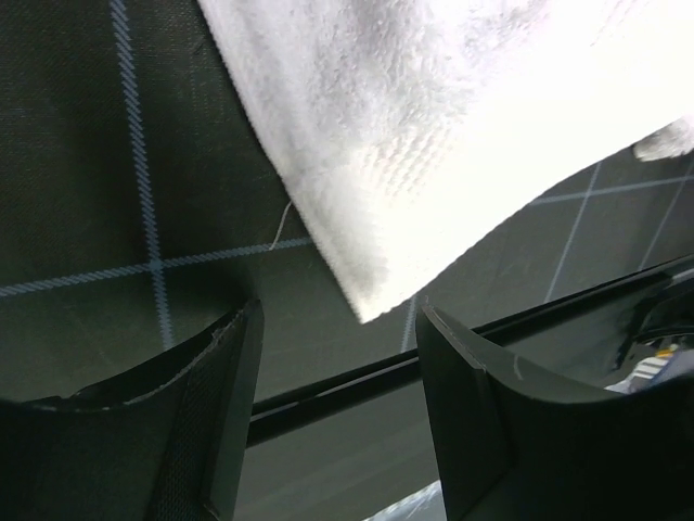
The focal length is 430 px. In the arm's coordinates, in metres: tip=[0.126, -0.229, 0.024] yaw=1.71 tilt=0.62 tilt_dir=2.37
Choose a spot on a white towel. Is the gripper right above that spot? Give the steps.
White towel: at (413, 119)
Spot straight below the gripper: (317, 292)
Error right in the image ≈ 0.030 m
Error up in the image ≈ 0.063 m
Image right, in the arm's axes = (cos(yaw), sin(yaw)) = (cos(1.71), sin(1.71)) = (-0.139, 0.990)
Image up, in the arm's axes = (-sin(yaw), cos(yaw)) = (-0.990, -0.139)
Move = error right * image right + error up * image up = 0.030 * (-0.139, 0.990) + 0.063 * (-0.990, -0.139) = (-0.067, 0.021) m
Target = tip + move = (0.126, -0.229) + (-0.067, 0.021) = (0.059, -0.208) m
Length of the move = sqrt((-0.067)^2 + 0.021^2) = 0.070 m
Lined up (within 0.02 m)? 0.070 >= 0.02, so no
